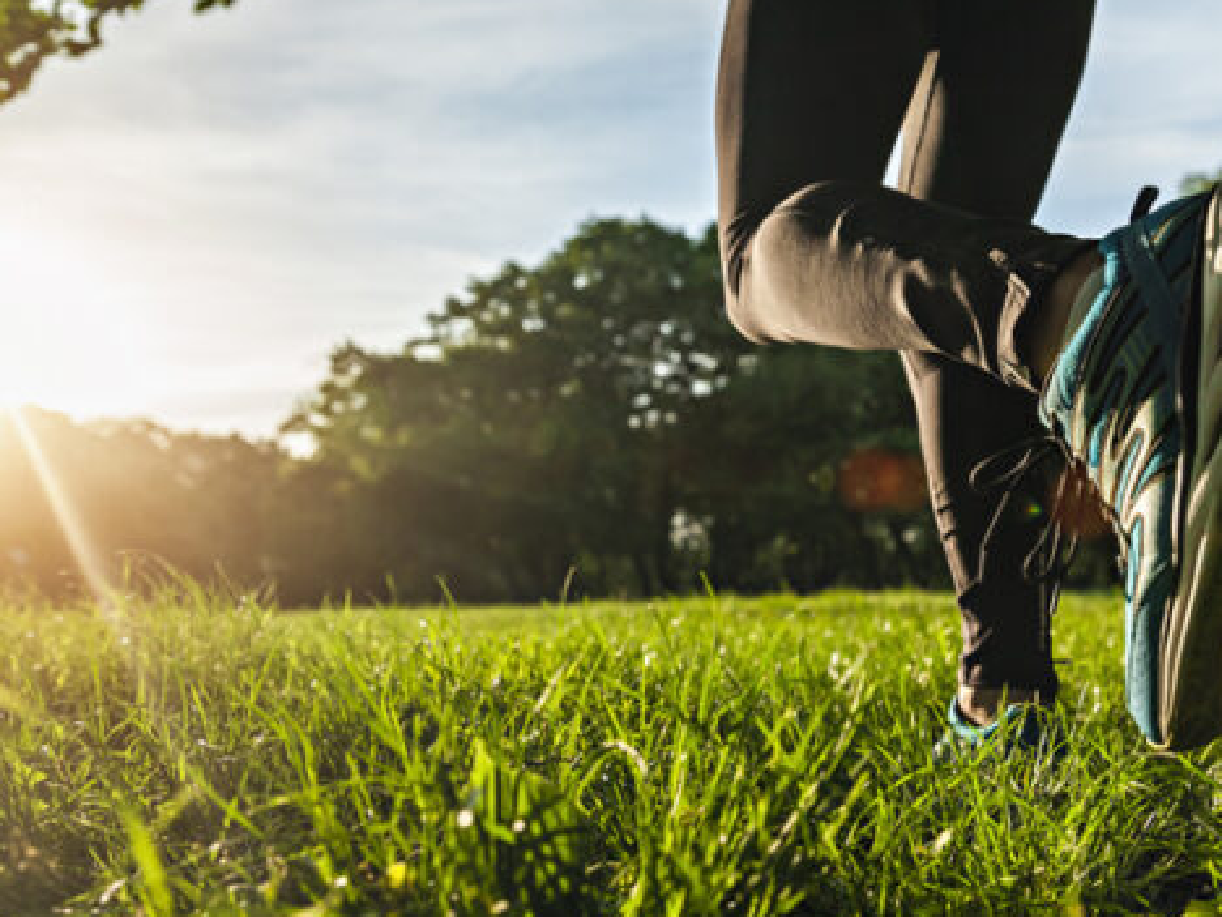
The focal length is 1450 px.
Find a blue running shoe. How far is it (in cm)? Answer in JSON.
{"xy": [1202, 434], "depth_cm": 66.8}
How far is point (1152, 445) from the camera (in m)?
0.682
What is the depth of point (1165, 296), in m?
0.676
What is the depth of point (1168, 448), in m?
0.679
